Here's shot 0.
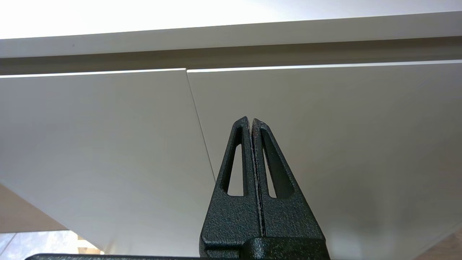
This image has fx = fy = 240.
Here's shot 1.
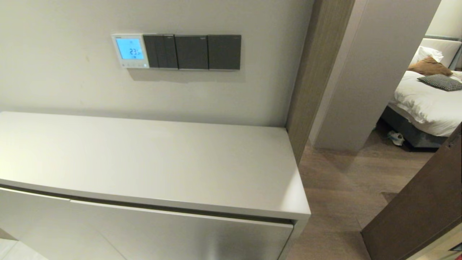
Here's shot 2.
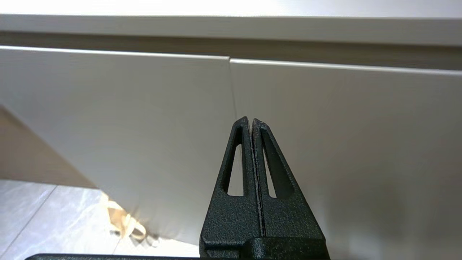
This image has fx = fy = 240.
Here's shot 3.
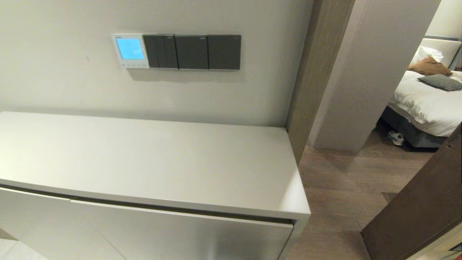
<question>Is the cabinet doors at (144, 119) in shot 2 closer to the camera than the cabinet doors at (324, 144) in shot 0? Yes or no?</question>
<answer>No</answer>
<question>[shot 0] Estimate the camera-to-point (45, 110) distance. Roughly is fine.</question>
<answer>14 inches</answer>
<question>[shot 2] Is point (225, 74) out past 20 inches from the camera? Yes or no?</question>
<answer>No</answer>
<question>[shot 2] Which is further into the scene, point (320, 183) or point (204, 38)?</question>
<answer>Point (320, 183)</answer>
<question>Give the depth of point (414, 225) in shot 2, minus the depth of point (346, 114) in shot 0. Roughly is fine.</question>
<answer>6 inches</answer>
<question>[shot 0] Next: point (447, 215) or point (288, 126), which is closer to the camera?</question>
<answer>Point (288, 126)</answer>
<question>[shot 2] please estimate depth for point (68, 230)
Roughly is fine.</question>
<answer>43 inches</answer>
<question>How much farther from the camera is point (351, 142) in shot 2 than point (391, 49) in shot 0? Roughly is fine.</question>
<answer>3 inches</answer>
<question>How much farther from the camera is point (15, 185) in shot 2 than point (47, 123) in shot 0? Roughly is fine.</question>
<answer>33 inches</answer>
